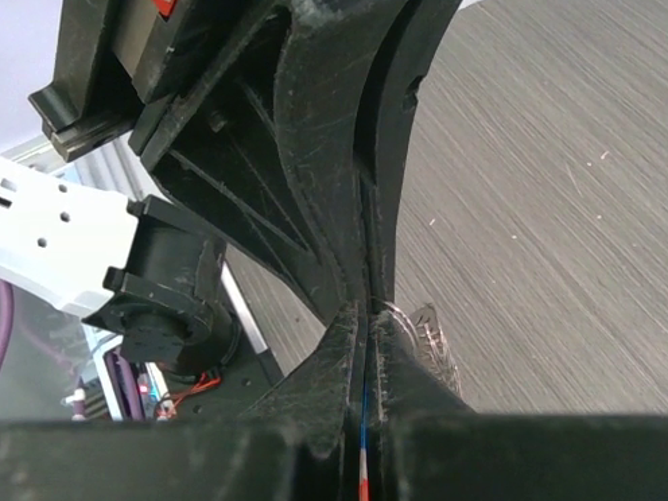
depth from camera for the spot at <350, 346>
11.5 cm
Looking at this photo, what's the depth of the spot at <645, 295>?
42.6 cm
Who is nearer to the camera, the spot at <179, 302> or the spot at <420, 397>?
The spot at <420, 397>
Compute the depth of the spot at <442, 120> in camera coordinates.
55.0 cm
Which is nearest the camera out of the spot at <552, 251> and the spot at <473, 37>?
The spot at <552, 251>
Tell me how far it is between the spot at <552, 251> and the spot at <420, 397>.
40.8 cm
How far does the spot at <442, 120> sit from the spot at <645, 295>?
24.2 cm
